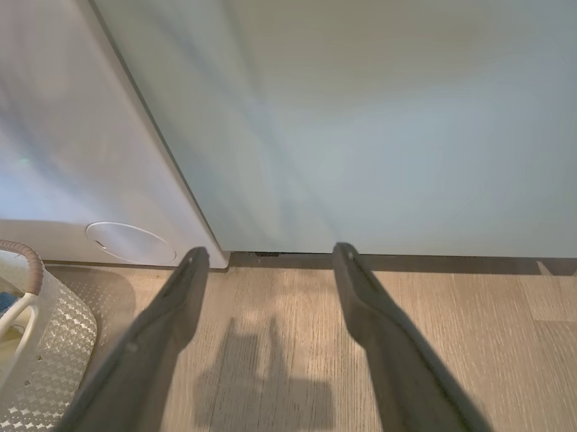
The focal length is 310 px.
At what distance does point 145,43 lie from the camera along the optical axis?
0.529 ft

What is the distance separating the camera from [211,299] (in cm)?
41.7

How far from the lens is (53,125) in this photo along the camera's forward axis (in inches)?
8.44

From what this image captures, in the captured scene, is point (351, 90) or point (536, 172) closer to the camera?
point (351, 90)

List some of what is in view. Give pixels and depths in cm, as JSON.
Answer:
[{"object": "white washing machine", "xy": [0, 147], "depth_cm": 23.6}, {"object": "pale green cabinet panel", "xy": [372, 116], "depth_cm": 19.3}]

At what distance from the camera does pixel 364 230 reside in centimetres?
30.3

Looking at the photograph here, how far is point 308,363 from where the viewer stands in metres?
0.362

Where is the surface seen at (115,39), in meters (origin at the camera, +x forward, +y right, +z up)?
(0.160, -0.096, 0.099)

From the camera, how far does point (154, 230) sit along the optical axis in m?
0.336

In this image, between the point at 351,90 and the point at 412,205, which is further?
the point at 412,205

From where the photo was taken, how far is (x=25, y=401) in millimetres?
271

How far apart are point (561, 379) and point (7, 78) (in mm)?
578

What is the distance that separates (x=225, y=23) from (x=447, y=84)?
4.96 inches

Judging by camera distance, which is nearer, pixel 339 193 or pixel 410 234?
pixel 339 193

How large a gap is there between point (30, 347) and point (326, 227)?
0.311 m

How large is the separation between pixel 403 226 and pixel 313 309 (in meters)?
0.172

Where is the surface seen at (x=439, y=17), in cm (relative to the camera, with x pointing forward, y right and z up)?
(14.5, 7.2, 9.5)

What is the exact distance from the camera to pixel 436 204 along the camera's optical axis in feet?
0.861
